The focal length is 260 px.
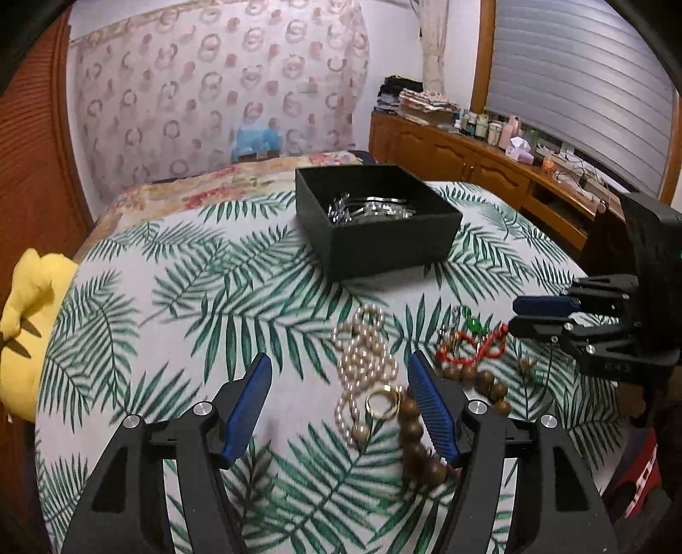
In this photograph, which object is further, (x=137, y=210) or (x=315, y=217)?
(x=137, y=210)

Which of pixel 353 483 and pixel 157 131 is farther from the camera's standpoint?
pixel 157 131

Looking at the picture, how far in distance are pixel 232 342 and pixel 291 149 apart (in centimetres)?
208.9

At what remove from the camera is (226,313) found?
0.621ft

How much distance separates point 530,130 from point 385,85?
1241 millimetres

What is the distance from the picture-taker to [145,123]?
1.206 meters

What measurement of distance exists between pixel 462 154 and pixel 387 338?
1515 millimetres

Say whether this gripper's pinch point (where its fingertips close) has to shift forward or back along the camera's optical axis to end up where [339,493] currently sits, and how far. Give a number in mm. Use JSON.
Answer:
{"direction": "back", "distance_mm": 21}

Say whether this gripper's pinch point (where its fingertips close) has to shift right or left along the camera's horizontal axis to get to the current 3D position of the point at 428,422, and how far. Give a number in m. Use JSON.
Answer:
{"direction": "right", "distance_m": 0.034}

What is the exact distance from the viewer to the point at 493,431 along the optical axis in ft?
0.200

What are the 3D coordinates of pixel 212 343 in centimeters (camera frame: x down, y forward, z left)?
(3.8, 16.9, 9.2)

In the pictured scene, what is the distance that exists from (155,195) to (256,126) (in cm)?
107.2

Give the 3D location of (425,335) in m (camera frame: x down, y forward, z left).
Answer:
(0.034, 0.189, -0.064)

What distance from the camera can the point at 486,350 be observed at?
0.174 meters

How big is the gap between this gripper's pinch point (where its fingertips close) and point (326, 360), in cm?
4.2

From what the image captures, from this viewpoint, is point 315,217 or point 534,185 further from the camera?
point 534,185

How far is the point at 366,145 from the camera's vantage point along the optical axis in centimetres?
210.3

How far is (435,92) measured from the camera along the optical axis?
4.856 ft

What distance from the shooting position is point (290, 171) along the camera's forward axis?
119.2 centimetres

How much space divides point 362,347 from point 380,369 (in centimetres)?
2.2

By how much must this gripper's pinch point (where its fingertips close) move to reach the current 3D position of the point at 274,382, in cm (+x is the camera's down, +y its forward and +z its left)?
(2.3, 2.4, 4.1)

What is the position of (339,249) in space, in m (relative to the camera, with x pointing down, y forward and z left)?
(-0.030, 0.196, 0.001)

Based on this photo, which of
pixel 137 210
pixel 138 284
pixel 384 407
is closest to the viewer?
pixel 384 407

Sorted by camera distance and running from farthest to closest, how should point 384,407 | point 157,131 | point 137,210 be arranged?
point 157,131
point 137,210
point 384,407

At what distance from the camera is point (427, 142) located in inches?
58.22

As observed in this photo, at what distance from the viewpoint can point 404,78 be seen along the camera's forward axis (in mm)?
1557
